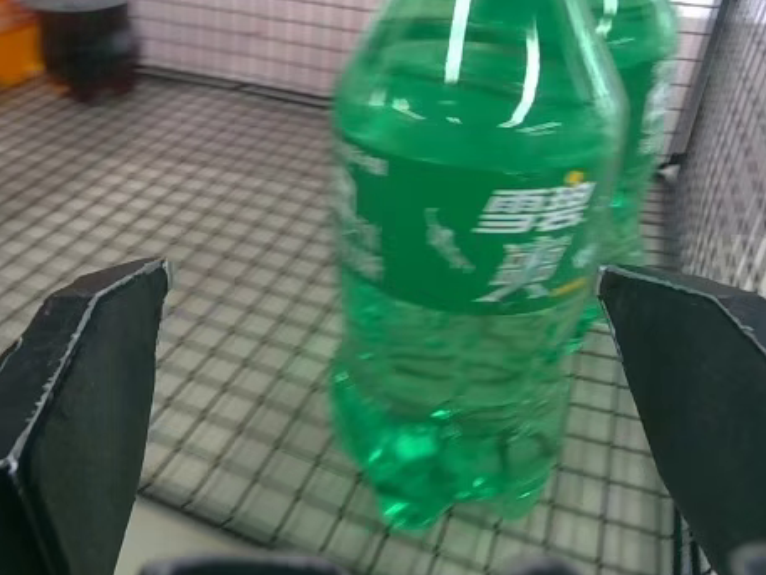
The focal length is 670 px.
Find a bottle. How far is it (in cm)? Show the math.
Pixel: (478, 191)
Edges: (335, 167), (620, 169)
Size in pixels = √((620 − 335)² + (169 − 167)²) = 285 px
Actual size ≈ 5.7 cm
Depth = focal length × actual size ÷ size in pixels = 670 × 5.7 ÷ 285 = 13.4 cm
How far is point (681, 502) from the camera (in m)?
0.080
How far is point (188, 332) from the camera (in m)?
0.239
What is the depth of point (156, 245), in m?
0.286
